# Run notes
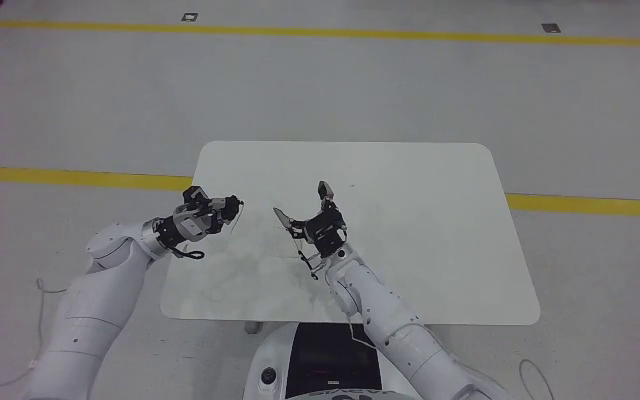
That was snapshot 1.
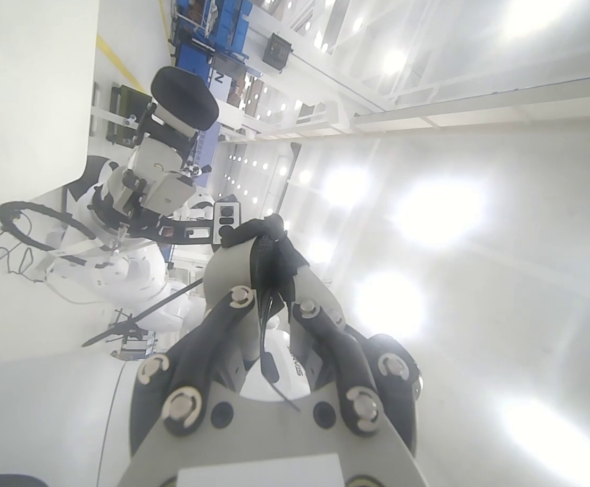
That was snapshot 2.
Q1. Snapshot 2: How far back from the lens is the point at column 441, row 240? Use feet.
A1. 8.0 ft.

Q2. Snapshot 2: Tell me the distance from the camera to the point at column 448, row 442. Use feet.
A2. 7.1 ft.

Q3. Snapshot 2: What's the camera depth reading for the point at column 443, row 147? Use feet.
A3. 9.1 ft.

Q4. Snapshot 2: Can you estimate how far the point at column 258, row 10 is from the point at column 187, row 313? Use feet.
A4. 15.8 ft.

